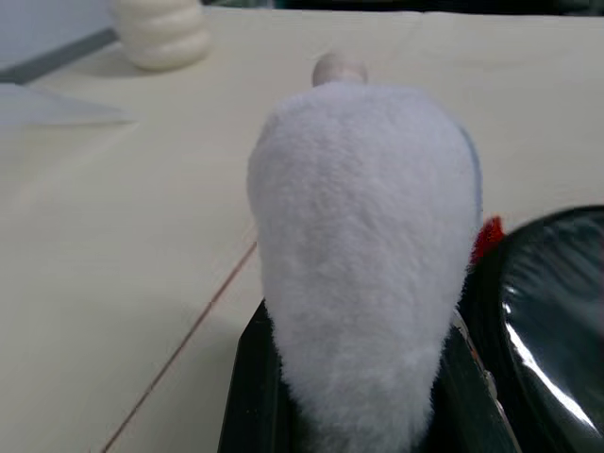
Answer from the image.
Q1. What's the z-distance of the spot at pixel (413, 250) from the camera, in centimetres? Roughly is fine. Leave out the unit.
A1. 5

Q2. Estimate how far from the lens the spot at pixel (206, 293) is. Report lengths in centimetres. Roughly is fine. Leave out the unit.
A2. 19

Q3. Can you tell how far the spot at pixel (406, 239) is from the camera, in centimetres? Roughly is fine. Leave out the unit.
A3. 5

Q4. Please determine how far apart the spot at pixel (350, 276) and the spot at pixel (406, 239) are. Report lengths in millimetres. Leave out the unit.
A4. 9

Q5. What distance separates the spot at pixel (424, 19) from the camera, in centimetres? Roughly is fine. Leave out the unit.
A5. 49

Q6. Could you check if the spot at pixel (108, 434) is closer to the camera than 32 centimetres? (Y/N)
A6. Y

